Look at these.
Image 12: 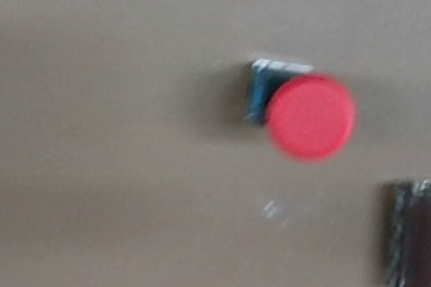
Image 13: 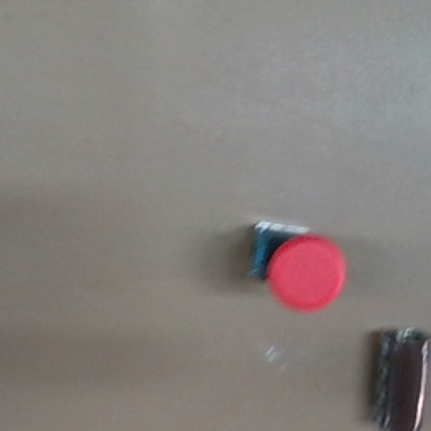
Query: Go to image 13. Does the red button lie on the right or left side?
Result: Right
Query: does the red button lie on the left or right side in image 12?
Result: Right
